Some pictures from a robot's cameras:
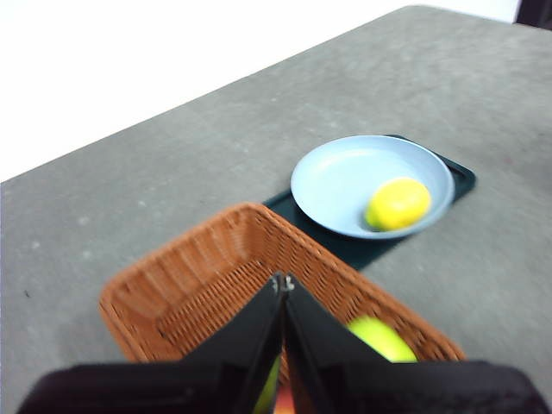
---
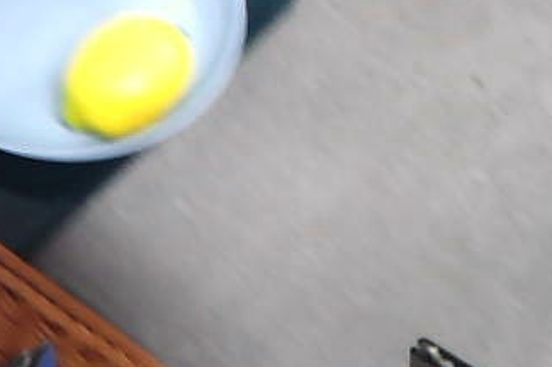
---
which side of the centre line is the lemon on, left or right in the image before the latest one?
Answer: right
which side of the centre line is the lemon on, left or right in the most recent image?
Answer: left
